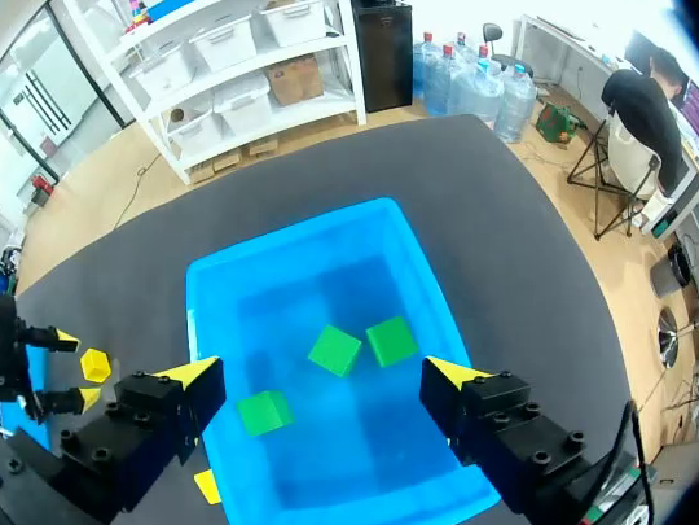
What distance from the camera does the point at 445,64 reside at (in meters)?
1.079

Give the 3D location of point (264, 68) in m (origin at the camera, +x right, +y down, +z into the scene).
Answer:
(-0.433, -1.040, 1.138)

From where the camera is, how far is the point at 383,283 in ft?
0.781

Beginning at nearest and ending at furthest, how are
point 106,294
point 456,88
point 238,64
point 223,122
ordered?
point 106,294 → point 238,64 → point 456,88 → point 223,122

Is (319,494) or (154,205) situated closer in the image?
(319,494)

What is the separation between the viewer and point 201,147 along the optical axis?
124.5cm

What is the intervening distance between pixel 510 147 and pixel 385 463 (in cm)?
161.3

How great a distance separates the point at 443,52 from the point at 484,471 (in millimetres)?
1687

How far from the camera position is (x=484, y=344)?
209 millimetres

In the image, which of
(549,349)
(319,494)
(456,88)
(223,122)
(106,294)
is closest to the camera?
(319,494)

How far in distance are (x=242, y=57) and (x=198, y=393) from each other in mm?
1362

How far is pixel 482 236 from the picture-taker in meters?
0.255

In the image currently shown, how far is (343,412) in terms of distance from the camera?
0.635 feet

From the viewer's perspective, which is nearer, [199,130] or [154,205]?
[199,130]

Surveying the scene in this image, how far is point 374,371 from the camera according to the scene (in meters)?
0.206

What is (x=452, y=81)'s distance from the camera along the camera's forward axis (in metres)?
1.080

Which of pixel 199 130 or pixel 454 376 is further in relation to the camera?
pixel 199 130

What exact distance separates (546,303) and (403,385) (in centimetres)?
16.3

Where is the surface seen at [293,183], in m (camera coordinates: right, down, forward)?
(-0.066, -0.095, 0.313)

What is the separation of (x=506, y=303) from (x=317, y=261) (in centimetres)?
17.6

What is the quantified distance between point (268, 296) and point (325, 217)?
0.326 feet

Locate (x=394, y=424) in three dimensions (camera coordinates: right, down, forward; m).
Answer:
(0.036, 0.125, 0.185)

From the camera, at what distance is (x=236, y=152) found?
139.8cm
